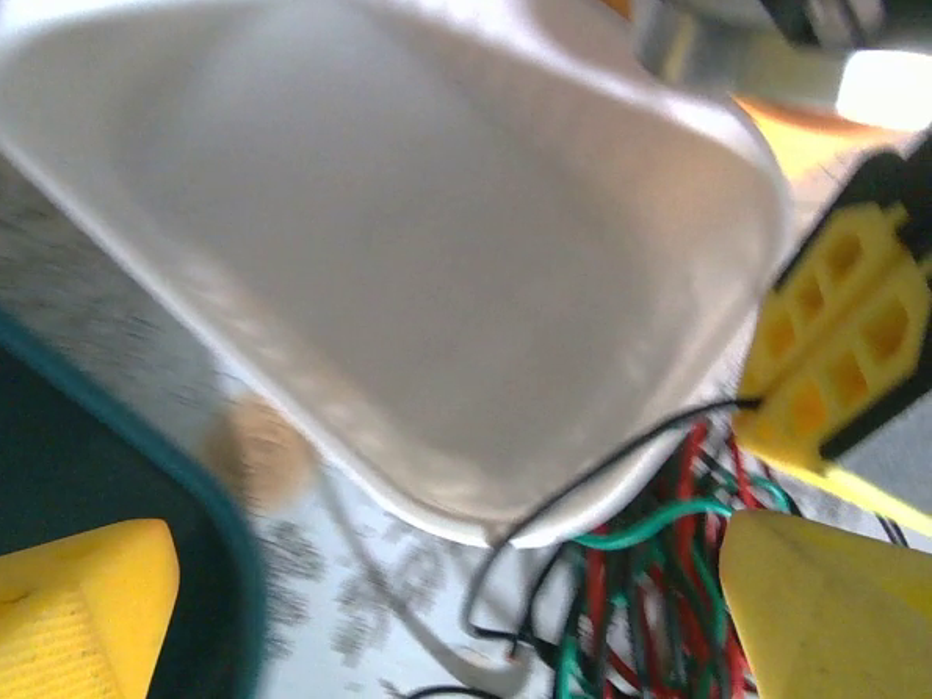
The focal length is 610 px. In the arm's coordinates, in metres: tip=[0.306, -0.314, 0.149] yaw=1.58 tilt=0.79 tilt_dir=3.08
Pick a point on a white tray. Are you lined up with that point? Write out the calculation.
White tray: pixel (401, 174)
Where the gripper would land, going straight down: (430, 542)
Offset right in the picture ≈ -0.008 m
Offset up in the picture ≈ 0.141 m
Picture right, in the arm's axes = (cos(yaw), sin(yaw)) = (cos(1.58), sin(1.58)) = (-0.009, 1.000)
Picture up, in the arm's axes = (-sin(yaw), cos(yaw)) = (-1.000, -0.009)
Move = offset right × picture right + offset up × picture up = -0.008 × (-0.009, 1.000) + 0.141 × (-1.000, -0.009) = (-0.141, -0.009) m
Goal = tip + move = (0.306, -0.314) + (-0.141, -0.009) = (0.165, -0.323) m
Distance to move = √((-0.141)² + (-0.009)²) = 0.141 m
Lined up (within 0.02 m)? 0.141 ≥ 0.02, so no
